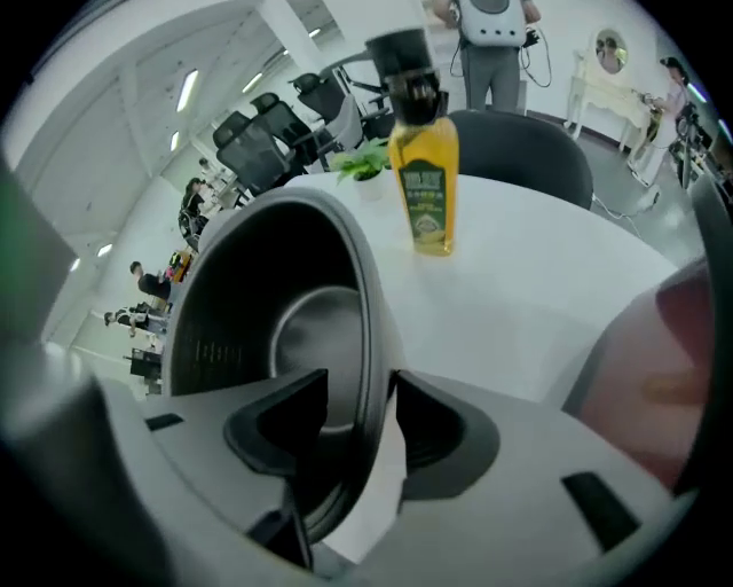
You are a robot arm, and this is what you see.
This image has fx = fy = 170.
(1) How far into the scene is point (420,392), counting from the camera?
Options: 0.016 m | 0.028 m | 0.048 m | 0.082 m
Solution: 0.082 m
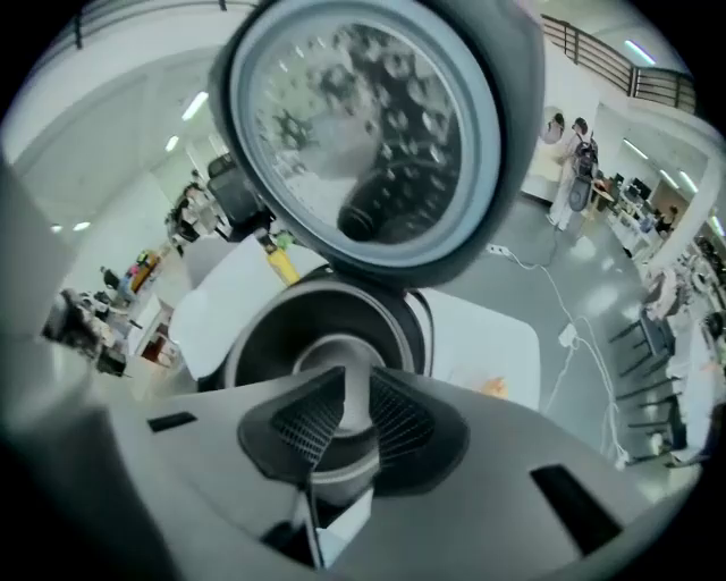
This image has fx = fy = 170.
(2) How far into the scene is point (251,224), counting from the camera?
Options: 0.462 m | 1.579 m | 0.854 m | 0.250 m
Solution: 1.579 m
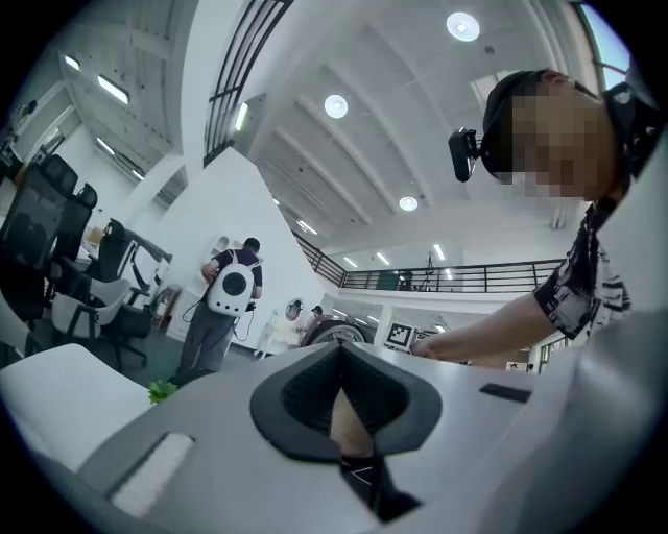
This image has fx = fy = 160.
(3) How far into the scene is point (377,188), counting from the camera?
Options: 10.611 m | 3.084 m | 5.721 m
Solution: 5.721 m
